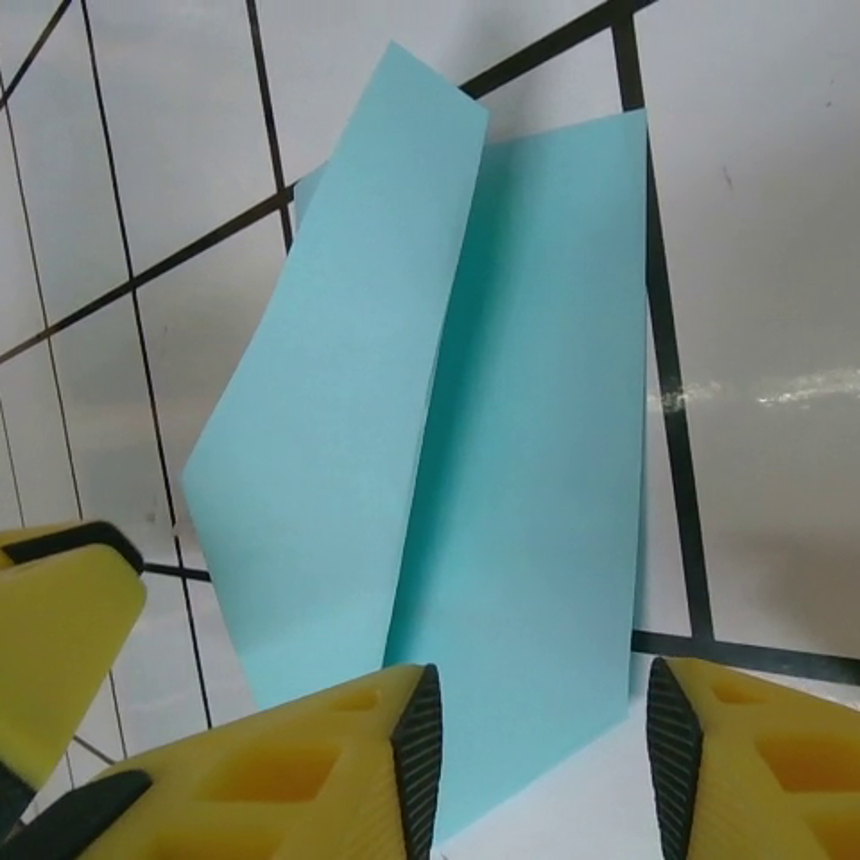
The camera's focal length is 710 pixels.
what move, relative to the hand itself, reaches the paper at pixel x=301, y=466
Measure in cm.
Approximately 4.7 cm left, 0.5 cm up and 5.4 cm forward.
